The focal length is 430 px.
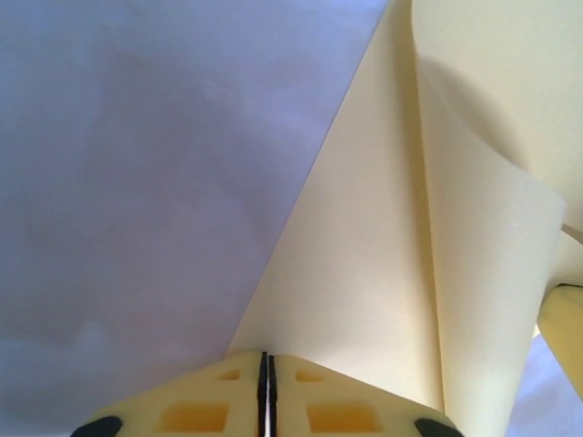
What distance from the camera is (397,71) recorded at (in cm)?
8.0

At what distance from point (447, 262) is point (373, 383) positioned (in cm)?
3.8

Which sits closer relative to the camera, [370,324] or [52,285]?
[52,285]

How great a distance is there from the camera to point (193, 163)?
0.237 feet

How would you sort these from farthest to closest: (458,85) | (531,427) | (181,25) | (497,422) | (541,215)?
(531,427)
(497,422)
(541,215)
(458,85)
(181,25)

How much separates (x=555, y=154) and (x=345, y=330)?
68 millimetres

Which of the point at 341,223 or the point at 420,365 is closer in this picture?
the point at 341,223

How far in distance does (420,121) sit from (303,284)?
41mm

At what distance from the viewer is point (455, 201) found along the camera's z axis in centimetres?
9.8

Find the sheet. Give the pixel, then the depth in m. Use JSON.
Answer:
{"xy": [358, 258], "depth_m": 0.093}

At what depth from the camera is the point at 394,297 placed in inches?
4.05

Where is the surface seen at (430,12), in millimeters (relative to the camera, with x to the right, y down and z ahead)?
(25, -38, 78)

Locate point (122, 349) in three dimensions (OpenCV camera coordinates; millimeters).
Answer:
(-33, 26, 80)

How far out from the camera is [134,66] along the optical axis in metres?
0.063

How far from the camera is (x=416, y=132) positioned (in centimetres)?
8.7

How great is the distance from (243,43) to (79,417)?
78mm

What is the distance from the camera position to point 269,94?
7.3 cm

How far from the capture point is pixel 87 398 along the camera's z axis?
3.22 inches
